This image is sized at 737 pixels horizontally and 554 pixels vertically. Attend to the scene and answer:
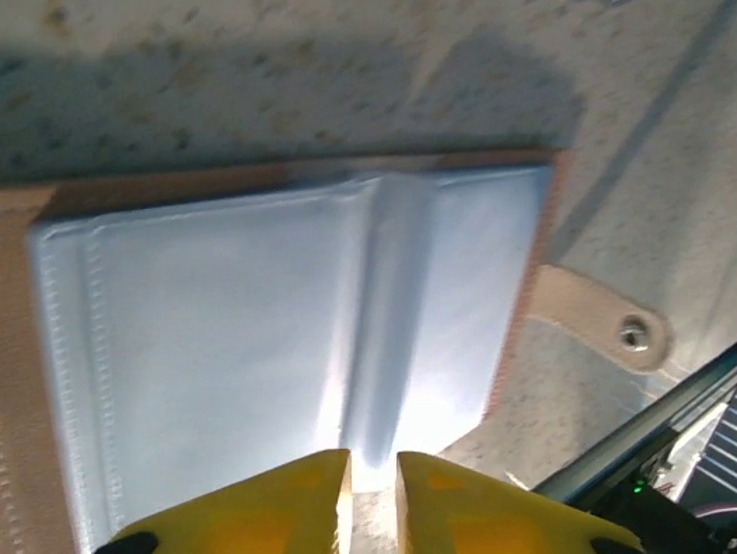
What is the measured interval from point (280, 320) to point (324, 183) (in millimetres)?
29

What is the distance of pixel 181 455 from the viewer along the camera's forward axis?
0.11 m

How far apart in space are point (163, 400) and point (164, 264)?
0.092 feet

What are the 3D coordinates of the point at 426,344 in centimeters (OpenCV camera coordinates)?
(1.6, 1.9, 15.4)

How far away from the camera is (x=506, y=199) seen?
14.8 cm

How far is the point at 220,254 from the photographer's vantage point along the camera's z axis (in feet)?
0.32

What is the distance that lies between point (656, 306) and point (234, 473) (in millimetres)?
267

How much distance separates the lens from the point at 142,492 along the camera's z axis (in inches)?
4.25

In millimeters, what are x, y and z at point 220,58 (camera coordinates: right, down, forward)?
(-25, -38, 93)

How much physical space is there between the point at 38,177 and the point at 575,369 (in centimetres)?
24.4

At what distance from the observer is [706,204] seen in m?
0.29

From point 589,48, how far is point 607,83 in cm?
1.9

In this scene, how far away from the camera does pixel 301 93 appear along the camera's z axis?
0.349 feet

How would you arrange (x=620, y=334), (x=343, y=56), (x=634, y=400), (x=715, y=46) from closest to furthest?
(x=343, y=56) → (x=620, y=334) → (x=715, y=46) → (x=634, y=400)

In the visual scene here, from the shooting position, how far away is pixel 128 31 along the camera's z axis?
8.3cm

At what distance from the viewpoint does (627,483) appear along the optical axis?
0.40 m

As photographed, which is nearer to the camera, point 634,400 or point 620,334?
point 620,334

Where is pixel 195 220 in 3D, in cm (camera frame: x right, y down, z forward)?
(-2.9, -0.9, 9.1)

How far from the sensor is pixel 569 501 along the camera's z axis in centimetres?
35.1

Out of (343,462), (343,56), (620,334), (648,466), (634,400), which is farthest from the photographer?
(648,466)

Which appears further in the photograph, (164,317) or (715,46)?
(715,46)

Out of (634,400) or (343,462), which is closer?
(343,462)

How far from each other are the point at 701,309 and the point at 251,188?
373mm
